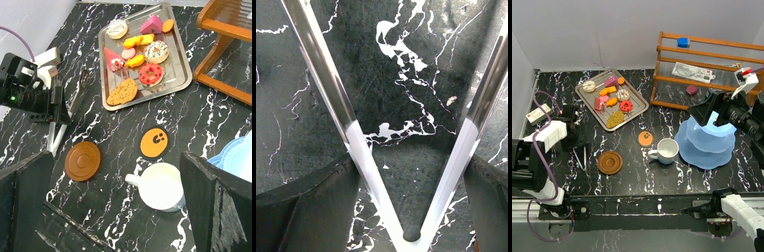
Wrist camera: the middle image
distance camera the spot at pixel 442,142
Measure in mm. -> Approx. 143 millimetres
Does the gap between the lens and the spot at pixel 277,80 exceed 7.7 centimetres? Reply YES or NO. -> YES
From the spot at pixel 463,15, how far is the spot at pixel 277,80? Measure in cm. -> Approx. 10.1 centimetres
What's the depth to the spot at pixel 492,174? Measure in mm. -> Approx. 94 millimetres
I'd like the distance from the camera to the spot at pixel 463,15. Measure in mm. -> Approx. 102 millimetres
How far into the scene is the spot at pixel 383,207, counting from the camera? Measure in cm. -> Approx. 16.5 centimetres
